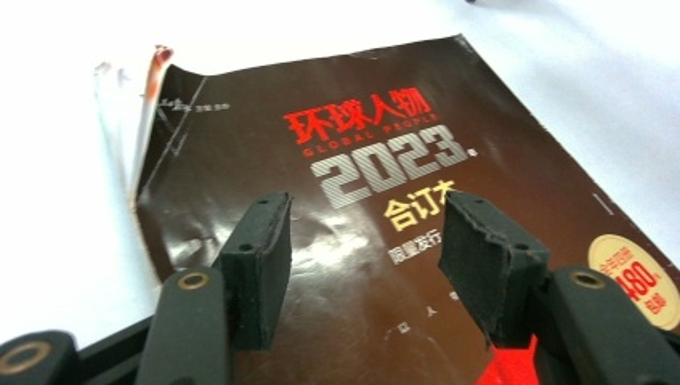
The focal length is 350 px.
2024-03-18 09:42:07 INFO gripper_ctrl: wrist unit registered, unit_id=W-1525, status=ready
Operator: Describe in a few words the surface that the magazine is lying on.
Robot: A plain white surface
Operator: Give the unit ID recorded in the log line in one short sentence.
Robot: The unit ID is W-1525.
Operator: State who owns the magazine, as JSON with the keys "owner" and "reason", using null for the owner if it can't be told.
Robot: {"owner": null, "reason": "The photo doesn't show who owns the magazine."}
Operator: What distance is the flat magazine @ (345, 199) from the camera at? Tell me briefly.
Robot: Maybe 142 millimetres.
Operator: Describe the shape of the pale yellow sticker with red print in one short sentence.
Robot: The sticker is round.
